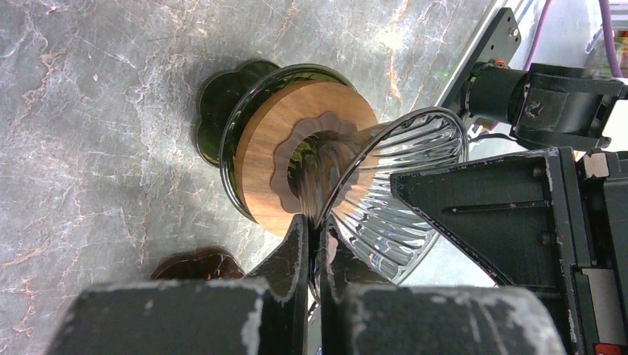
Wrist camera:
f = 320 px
(1) How far is the spot at pixel x=542, y=194 from me, looking through this camera? Measure in inches.
Solution: 5.7
(2) i need the depth for the spot at pixel x=443, y=129
Measure in inches.
Solution: 6.8
(3) The spot at pixel x=526, y=176 is how far from the camera? Measure in inches.
Solution: 5.9
(4) Seen from the camera, which is farther off, the spot at pixel x=254, y=125 or the spot at pixel x=606, y=15?
Solution: spot at pixel x=606, y=15
(5) What's the depth to the spot at pixel x=359, y=86? Measure in inches.
Solution: 12.3
(6) camera to the spot at pixel x=336, y=242 distance pls
Measure in inches.
Solution: 4.1
